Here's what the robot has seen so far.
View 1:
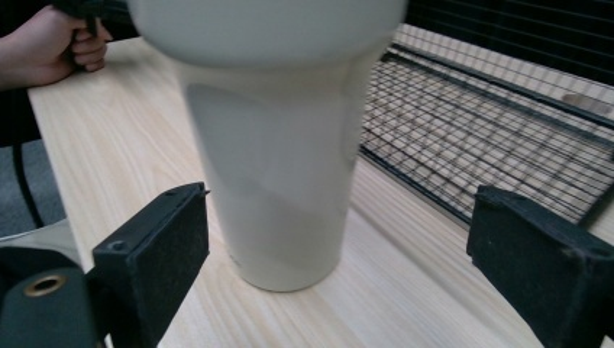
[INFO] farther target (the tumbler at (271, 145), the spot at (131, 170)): spot at (131, 170)
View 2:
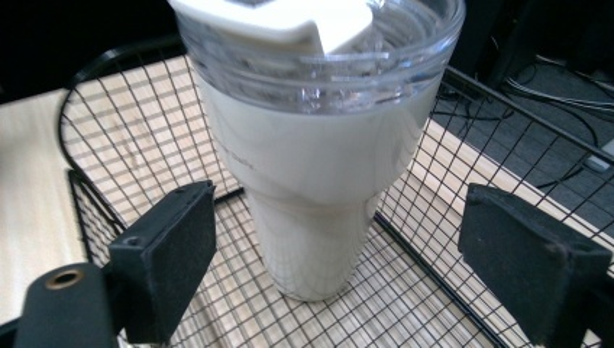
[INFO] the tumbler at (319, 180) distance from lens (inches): 4.6
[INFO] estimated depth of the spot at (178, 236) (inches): 2.9
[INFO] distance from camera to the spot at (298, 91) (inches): 3.6
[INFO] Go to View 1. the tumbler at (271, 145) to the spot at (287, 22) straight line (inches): 1.8
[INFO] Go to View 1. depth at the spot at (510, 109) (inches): 14.1
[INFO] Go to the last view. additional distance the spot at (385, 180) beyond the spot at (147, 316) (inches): 2.6
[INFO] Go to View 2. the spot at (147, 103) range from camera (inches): 16.3
